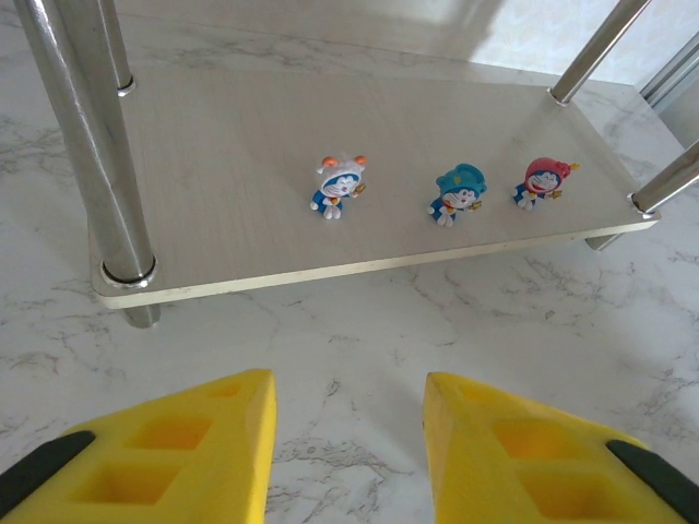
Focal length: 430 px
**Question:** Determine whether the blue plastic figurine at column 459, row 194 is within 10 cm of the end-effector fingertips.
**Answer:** No.

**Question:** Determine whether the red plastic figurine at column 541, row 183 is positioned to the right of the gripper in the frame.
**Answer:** Yes.

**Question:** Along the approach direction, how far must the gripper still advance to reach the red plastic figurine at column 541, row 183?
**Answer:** 10.5 in.

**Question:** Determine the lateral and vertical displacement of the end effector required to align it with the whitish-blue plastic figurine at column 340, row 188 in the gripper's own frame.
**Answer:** Left 0.4 in, down 0.9 in.

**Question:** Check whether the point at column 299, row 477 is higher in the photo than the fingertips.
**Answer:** No.

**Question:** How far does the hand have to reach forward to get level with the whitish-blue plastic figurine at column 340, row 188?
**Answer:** 7.8 in.

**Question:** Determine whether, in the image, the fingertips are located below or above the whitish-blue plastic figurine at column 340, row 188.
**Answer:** Below.

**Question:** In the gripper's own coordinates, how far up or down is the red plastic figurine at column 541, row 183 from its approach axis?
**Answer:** Down 1.7 in.

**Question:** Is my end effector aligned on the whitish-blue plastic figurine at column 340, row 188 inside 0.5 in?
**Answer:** No.

